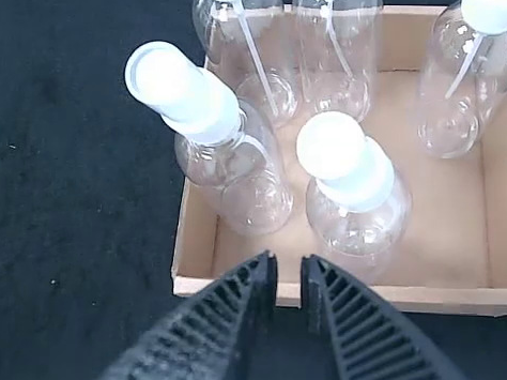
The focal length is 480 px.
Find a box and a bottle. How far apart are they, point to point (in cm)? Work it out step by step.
Box: pixel (462, 262), depth ~ 25.0 cm
Bottle: pixel (338, 0), depth ~ 19.7 cm
Difference in the image plane ~ 13.2 cm
Depth difference = 25.0 - 19.7 = 5.3 cm
Distance = sqrt(difference in the image plane**2 + depth difference**2) = sqrt(13.2**2 + 5.3**2) = 14.2 cm
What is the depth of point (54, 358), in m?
0.250
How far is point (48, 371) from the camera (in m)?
0.249
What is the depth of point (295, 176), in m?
0.273
